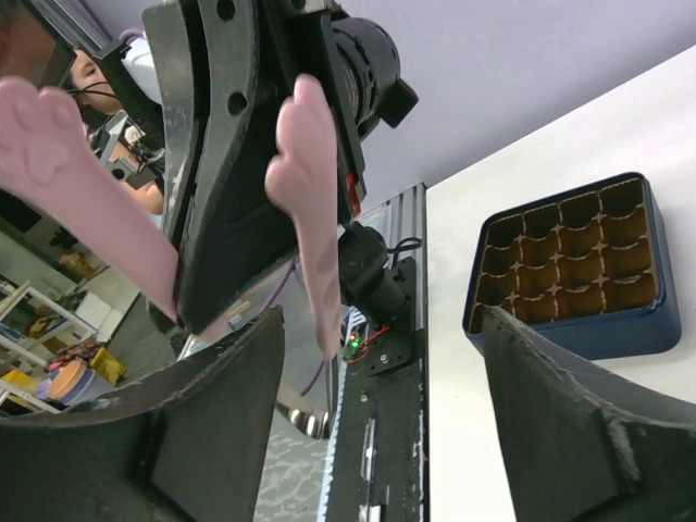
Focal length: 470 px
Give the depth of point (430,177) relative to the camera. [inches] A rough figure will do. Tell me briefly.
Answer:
Point (430,177) has a depth from the camera of 34 in.
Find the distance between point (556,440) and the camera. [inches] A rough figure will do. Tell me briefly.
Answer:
The range from the camera to point (556,440) is 3 in.
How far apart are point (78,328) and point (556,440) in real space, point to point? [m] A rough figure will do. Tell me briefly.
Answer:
The Euclidean distance from point (78,328) to point (556,440) measures 4.79 m.
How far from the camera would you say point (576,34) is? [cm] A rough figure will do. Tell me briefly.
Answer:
In this image, the depth of point (576,34) is roughly 67 cm.
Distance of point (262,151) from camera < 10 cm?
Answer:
No.
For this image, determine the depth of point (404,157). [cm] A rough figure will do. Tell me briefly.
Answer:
In camera coordinates, point (404,157) has a depth of 84 cm.
